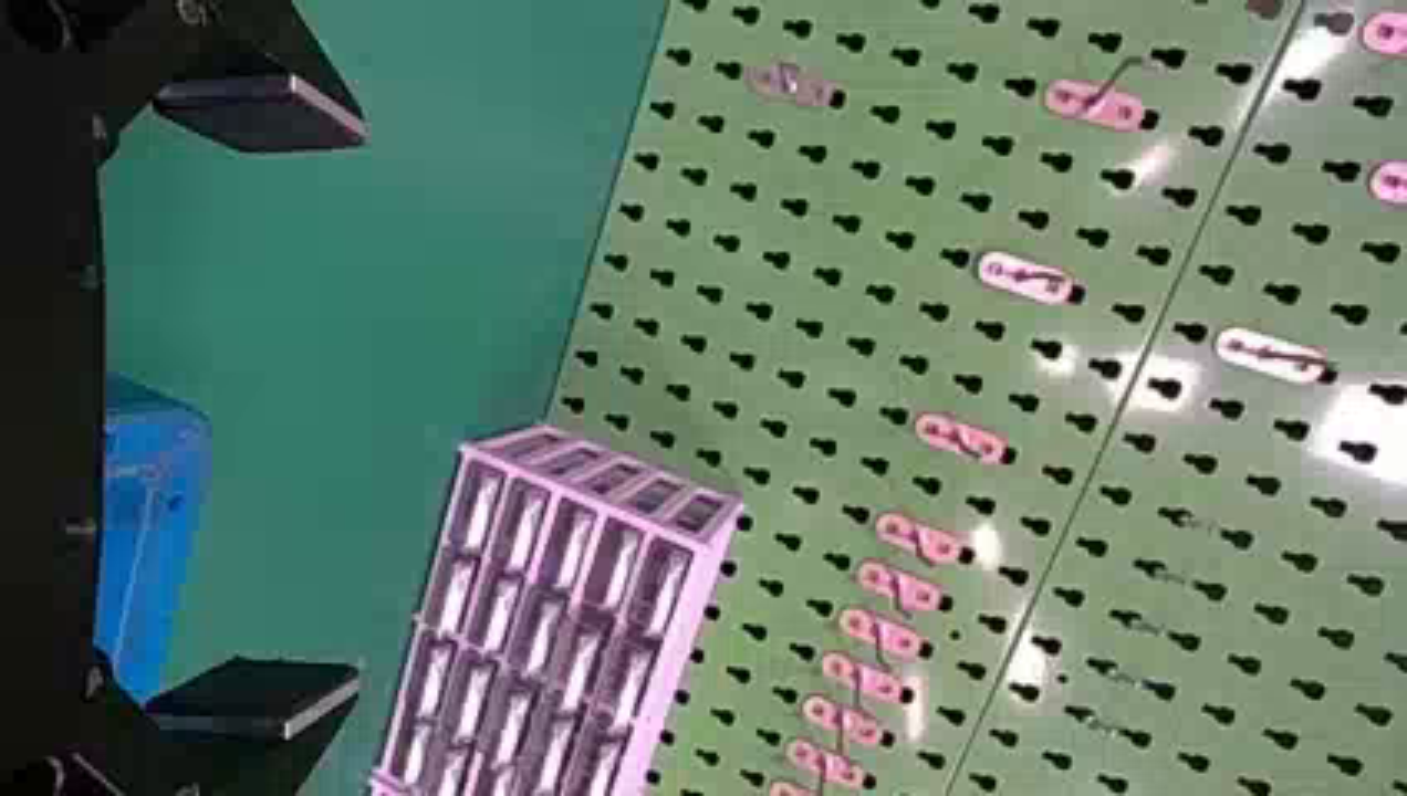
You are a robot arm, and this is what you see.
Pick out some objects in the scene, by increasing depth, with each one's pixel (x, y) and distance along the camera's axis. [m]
blue plastic bin: [157, 449]; 0.206 m
pink pegboard hook: [1292, 363]; 0.572 m
pink storage rack: [572, 578]; 0.573 m
pink pegboard hook: [1080, 101]; 0.588 m
pink pegboard hook: [997, 270]; 0.615 m
green metal pegboard: [920, 260]; 0.632 m
pink pegboard hook: [944, 432]; 0.643 m
pink pegboard hook: [788, 81]; 0.643 m
pink pegboard hook: [930, 545]; 0.658 m
pink pegboard hook: [914, 595]; 0.665 m
pink pegboard hook: [890, 638]; 0.675 m
pink pegboard hook: [867, 681]; 0.685 m
pink pegboard hook: [821, 711]; 0.700 m

